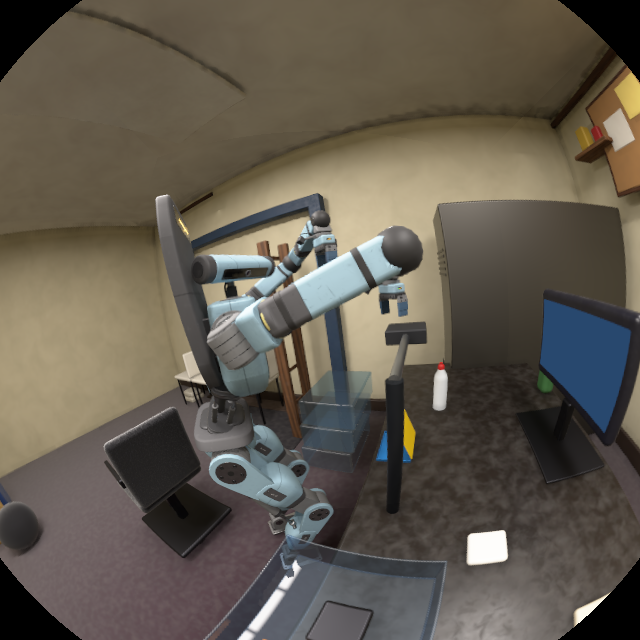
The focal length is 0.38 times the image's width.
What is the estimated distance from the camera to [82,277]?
88.83 inches

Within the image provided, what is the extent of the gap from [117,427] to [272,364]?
258.8cm

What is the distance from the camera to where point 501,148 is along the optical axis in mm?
1406

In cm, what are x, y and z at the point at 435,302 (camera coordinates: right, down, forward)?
(106.4, -16.1, 203.7)

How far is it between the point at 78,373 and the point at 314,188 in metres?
4.004

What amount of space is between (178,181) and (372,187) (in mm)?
2292

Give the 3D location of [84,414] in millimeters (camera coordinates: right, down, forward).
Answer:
(-3419, 1372, 2086)

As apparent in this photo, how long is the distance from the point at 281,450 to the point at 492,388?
1.159 metres

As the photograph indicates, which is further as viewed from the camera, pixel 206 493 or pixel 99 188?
pixel 99 188

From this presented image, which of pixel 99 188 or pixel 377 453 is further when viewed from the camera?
pixel 99 188

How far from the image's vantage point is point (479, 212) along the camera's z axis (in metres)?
1.131

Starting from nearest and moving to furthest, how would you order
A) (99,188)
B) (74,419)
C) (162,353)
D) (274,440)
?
(274,440), (99,188), (74,419), (162,353)

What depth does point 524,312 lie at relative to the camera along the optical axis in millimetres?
1131

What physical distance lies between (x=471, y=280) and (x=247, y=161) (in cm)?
259.2

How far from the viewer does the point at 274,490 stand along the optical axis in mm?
699

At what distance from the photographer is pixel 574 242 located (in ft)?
2.844

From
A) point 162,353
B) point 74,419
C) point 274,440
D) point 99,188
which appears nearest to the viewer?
point 274,440

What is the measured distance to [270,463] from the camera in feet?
2.646

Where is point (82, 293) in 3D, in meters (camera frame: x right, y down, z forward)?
(-3.464, -0.387, 2.268)

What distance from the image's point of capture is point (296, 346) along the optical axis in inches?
90.62

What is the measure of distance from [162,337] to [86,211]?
2507mm

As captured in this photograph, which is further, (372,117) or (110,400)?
(110,400)

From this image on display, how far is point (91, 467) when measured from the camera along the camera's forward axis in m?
1.413
